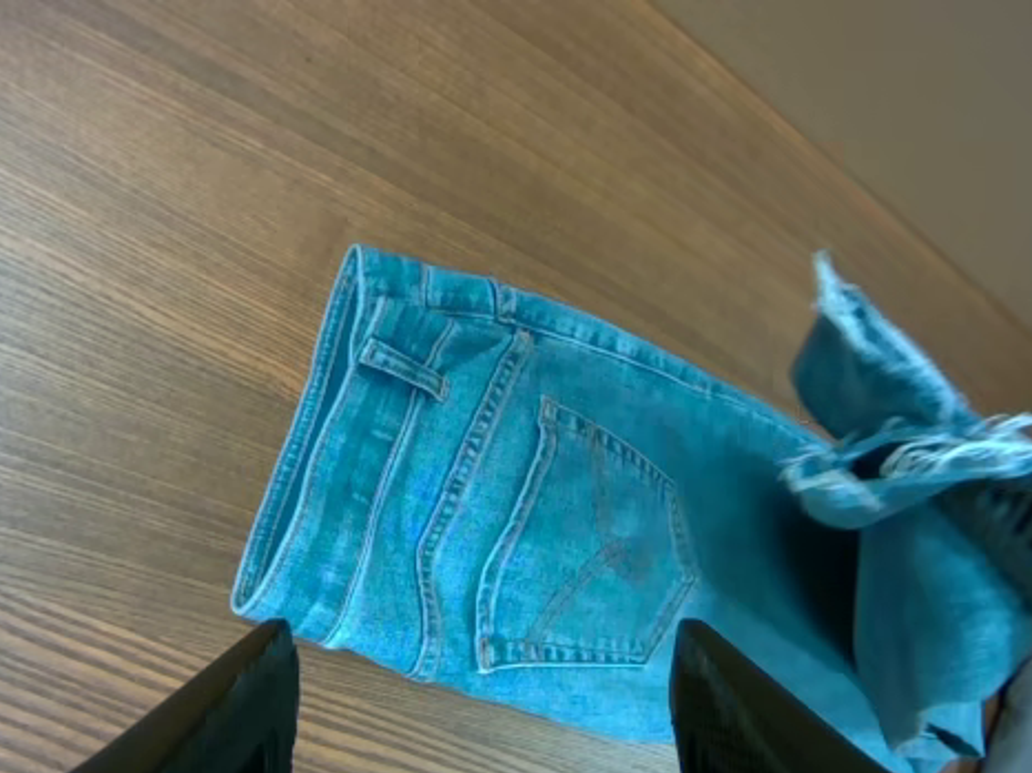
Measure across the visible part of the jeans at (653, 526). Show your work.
Actual size ≈ 23.1 cm
Edge pixels: (586, 727), (705, 372)
Size in the image = sqrt((705 - 586)^2 + (727 - 372)^2) = 374 px
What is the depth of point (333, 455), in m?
0.35
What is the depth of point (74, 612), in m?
0.29
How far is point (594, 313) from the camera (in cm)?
44.7
